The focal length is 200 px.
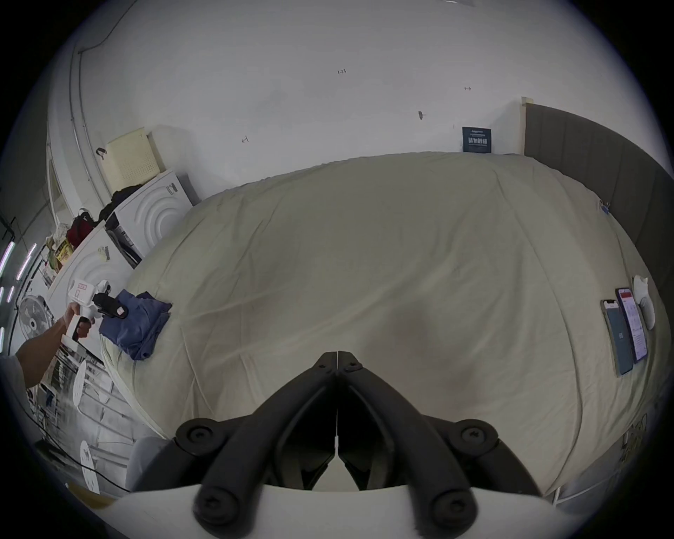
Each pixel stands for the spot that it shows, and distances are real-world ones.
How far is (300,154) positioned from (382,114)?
0.492 m

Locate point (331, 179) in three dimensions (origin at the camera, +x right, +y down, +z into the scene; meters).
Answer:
(-0.019, -0.329, 0.676)

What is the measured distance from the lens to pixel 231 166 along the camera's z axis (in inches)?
42.59

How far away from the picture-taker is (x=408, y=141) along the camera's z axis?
844 millimetres

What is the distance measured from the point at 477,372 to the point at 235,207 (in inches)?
35.33

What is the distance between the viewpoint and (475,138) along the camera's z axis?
728mm

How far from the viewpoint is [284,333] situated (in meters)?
0.260

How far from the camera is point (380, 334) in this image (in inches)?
9.03

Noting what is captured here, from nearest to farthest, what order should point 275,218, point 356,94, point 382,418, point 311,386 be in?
point 382,418
point 311,386
point 275,218
point 356,94

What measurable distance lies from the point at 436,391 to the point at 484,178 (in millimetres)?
602

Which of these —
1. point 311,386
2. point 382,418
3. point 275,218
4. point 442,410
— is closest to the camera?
point 382,418

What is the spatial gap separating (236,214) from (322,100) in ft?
2.351

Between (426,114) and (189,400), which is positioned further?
(426,114)

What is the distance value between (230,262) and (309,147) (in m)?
0.847

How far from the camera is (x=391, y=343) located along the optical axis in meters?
0.218

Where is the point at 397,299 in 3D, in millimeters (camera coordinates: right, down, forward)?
(81, 40, 258)

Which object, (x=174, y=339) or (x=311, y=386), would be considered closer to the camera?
(x=311, y=386)

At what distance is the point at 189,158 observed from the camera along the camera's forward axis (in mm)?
1043

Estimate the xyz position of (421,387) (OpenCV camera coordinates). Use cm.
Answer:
(8.8, 12.3, 17.4)

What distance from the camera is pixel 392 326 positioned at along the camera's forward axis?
0.766 ft

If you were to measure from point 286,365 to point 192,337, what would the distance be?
8.29 inches

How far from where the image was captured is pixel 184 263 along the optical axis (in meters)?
0.500

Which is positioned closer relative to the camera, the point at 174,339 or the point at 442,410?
the point at 442,410
